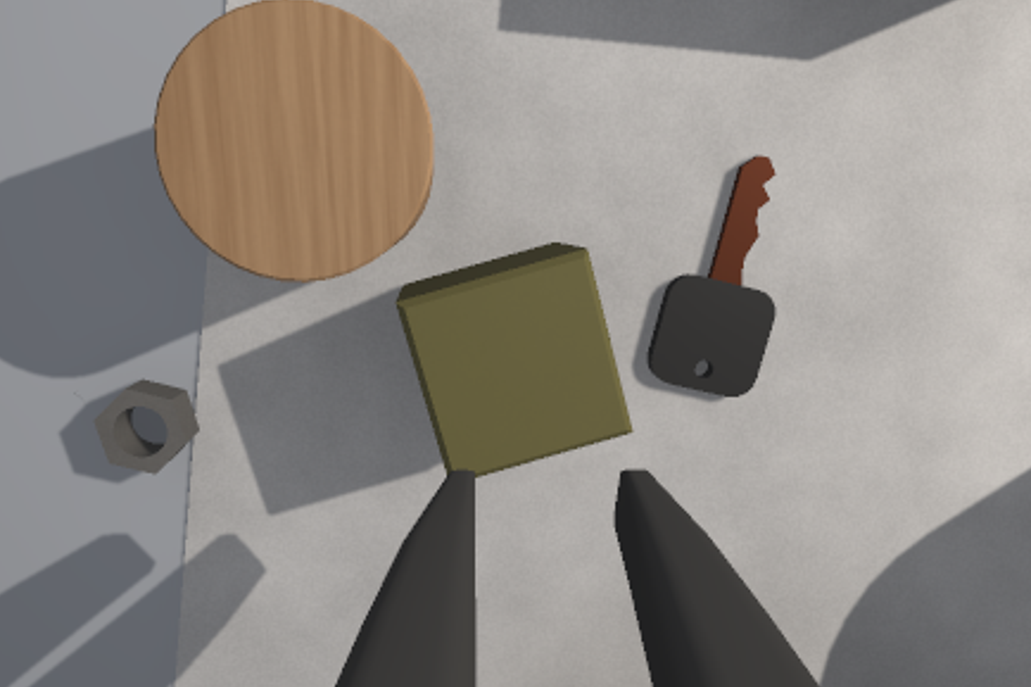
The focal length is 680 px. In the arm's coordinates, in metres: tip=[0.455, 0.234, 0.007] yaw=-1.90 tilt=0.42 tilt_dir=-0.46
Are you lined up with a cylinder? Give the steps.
Cylinder: pixel (293, 141)
Going straight down, the gripper lands at: (525, 444)
Error right in the image ≈ -0.035 m
Error up in the image ≈ 0.048 m
Image right, in the arm's axes = (cos(yaw), sin(yaw)) = (cos(-1.90), sin(-1.90)) = (-0.323, -0.946)
Image up, in the arm's axes = (-sin(yaw), cos(yaw)) = (0.946, -0.323)
Move = error right · image right + error up · image up = -0.035 · (-0.323, -0.946) + 0.048 · (0.946, -0.323) = (0.057, 0.018) m
New position = tip + move = (0.455, 0.234) + (0.057, 0.018) = (0.512, 0.252) m
Length of the move = √(0.057² + 0.018²) = 0.060 m
Lined up (within 0.02 m)? 0.060 ≥ 0.02, so no
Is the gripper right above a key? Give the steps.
Key: pixel (718, 305)
Going straight down, the gripper lands at: (525, 444)
Error right in the image ≈ 0.046 m
Error up in the image ≈ 0.020 m
Image right, in the arm's axes = (cos(yaw), sin(yaw)) = (cos(-1.90), sin(-1.90)) = (-0.323, -0.946)
Image up, in the arm's axes = (-sin(yaw), cos(yaw)) = (0.946, -0.323)
Move = error right · image right + error up · image up = 0.046 · (-0.323, -0.946) + 0.020 · (0.946, -0.323) = (0.004, -0.050) m
New position = tip + move = (0.455, 0.234) + (0.004, -0.050) = (0.459, 0.184) m
Length of the move = √(0.004² + (-0.050)²) = 0.050 m
Lined up (within 0.02 m)? 0.050 ≥ 0.02, so no
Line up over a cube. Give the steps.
Cube: pixel (514, 360)
Going straight down, the gripper lands at: (525, 444)
Error right in the image ≈ -0.002 m
Error up in the image ≈ 0.015 m
Image right, in the arm's axes = (cos(yaw), sin(yaw)) = (cos(-1.90), sin(-1.90)) = (-0.323, -0.946)
Image up, in the arm's axes = (-sin(yaw), cos(yaw)) = (0.946, -0.323)
Move = error right · image right + error up · image up = -0.002 · (-0.323, -0.946) + 0.015 · (0.946, -0.323) = (0.015, -0.003) m
New position = tip + move = (0.455, 0.234) + (0.015, -0.003) = (0.470, 0.231) m
Length of the move = √(0.015² + (-0.003)²) = 0.015 m
Lined up already (within 0.02 m)? 0.015 < 0.02, so yes
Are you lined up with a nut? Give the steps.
Nut: pixel (127, 436)
Going straight down, the gripper lands at: (525, 444)
Error right in the image ≈ -0.078 m
Error up in the image ≈ -0.007 m
Image right, in the arm's axes = (cos(yaw), sin(yaw)) = (cos(-1.90), sin(-1.90)) = (-0.323, -0.946)
Image up, in the arm's axes = (-sin(yaw), cos(yaw)) = (0.946, -0.323)
Move = error right · image right + error up · image up = -0.078 · (-0.323, -0.946) + (-0.007) · (0.946, -0.323) = (0.019, 0.076) m
New position = tip + move = (0.455, 0.234) + (0.019, 0.076) = (0.474, 0.310) m
Length of the move = √(0.019² + 0.076²) = 0.078 m
Lined up (within 0.02 m)? 0.078 ≥ 0.02, so no
